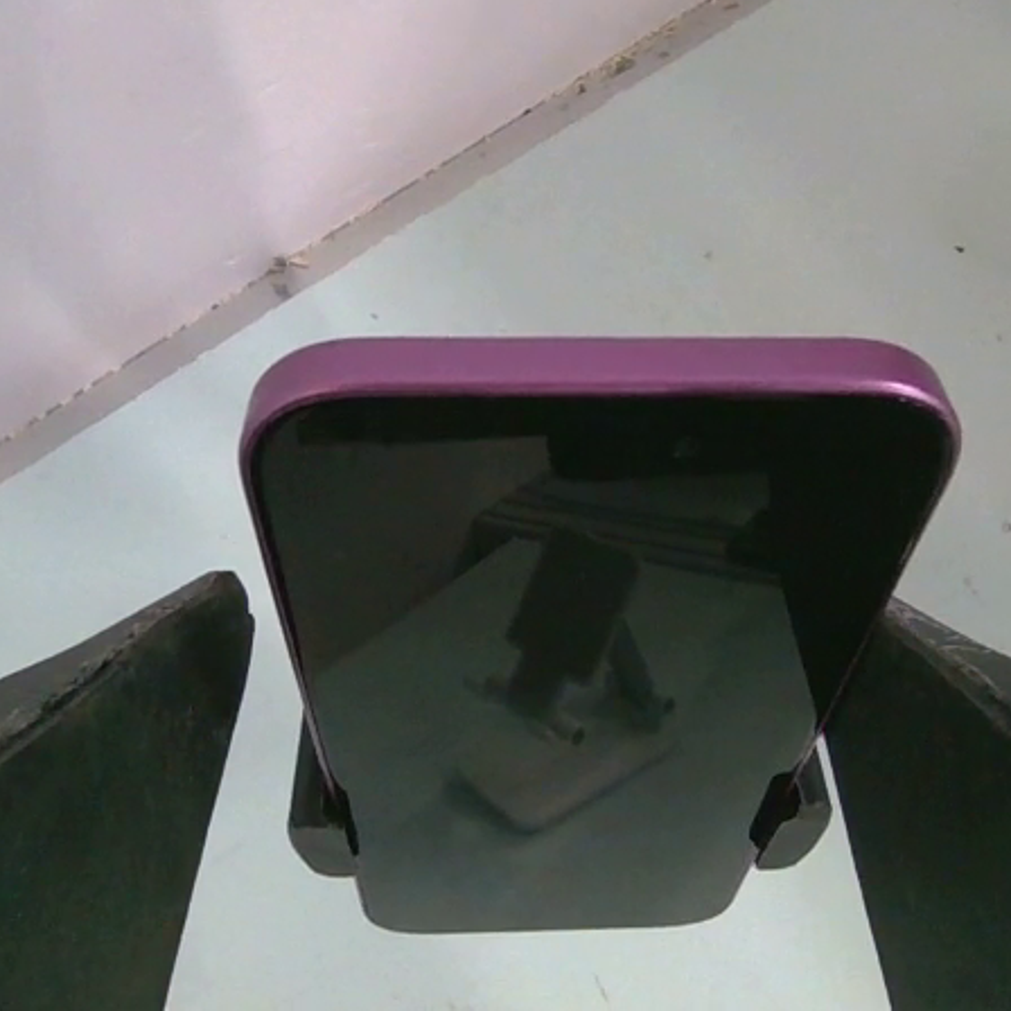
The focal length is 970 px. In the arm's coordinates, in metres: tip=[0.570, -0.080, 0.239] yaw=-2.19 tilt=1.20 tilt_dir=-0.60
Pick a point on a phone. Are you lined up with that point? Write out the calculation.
Phone: at (592, 524)
Spot straight below the gripper: (514, 587)
Offset right in the picture ≈ 0.011 m
Offset up in the picture ≈ -0.003 m
Picture right, in the arm's axes = (cos(yaw), sin(yaw)) = (cos(-2.19), sin(-2.19)) = (-0.580, -0.814)
Picture up, in the arm's axes = (-sin(yaw), cos(yaw)) = (0.814, -0.580)
Move = offset right × picture right + offset up × picture up = 0.011 × (-0.580, -0.814) + (-0.003) × (0.814, -0.580) = (-0.009, -0.007) m
New position = tip + move = (0.570, -0.080) + (-0.009, -0.007) = (0.561, -0.087) m
Distance to move = √((-0.009)² + (-0.007)²) = 0.011 m
Lined up (within 0.02 m)? 0.011 < 0.02, so yes
